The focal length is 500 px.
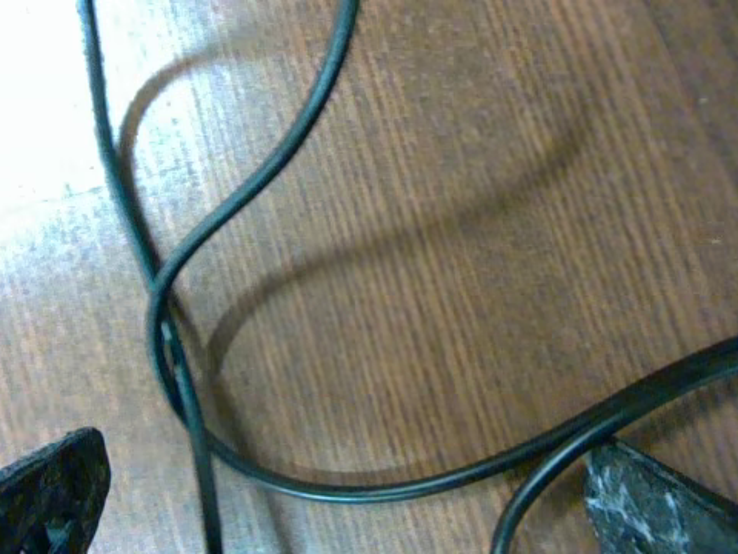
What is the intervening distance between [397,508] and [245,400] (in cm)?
4.0

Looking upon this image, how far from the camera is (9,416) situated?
0.380ft

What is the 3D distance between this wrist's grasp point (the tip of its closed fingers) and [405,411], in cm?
1.7

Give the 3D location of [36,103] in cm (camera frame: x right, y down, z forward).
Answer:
(-8.4, -4.3, 12.1)

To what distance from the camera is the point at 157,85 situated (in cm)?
11.7

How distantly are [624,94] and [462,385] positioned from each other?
0.226 ft

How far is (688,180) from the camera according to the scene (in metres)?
0.102

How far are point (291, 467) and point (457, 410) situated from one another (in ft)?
0.124

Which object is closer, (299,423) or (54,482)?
(54,482)

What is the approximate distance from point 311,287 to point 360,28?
0.194 feet

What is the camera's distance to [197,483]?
109 millimetres

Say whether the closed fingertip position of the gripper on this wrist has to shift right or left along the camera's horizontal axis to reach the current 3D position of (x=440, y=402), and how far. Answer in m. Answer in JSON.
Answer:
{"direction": "right", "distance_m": 0.018}

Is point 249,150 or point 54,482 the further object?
point 249,150

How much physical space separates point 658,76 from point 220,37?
0.316 ft

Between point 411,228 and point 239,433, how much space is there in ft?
0.192

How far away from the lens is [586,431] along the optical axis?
99 mm

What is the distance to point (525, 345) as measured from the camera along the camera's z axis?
0.338 ft

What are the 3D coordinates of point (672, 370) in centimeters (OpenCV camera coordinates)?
(5.9, 1.8, 9.9)

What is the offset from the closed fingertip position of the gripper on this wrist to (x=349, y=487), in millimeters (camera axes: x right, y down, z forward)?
(0, 10, 10)

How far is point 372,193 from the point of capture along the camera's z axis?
0.109m

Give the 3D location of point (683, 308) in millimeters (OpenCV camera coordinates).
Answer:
(62, 6, 100)

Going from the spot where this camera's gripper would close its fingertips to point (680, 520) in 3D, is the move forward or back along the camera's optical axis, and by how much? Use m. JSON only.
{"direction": "back", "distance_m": 0.024}

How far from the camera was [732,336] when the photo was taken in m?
0.099

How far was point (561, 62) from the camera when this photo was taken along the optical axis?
10.6cm
